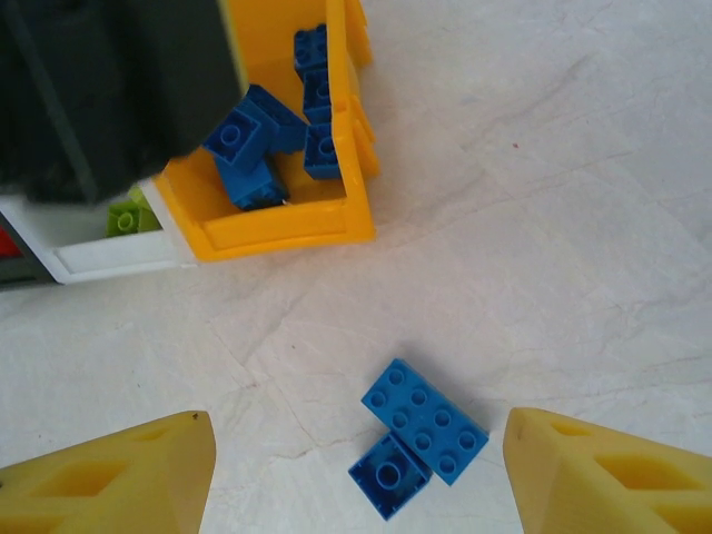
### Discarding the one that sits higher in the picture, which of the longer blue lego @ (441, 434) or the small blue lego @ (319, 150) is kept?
the longer blue lego

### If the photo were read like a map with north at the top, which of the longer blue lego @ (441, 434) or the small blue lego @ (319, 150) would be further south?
the longer blue lego

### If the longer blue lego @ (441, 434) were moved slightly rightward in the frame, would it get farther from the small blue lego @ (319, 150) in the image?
yes

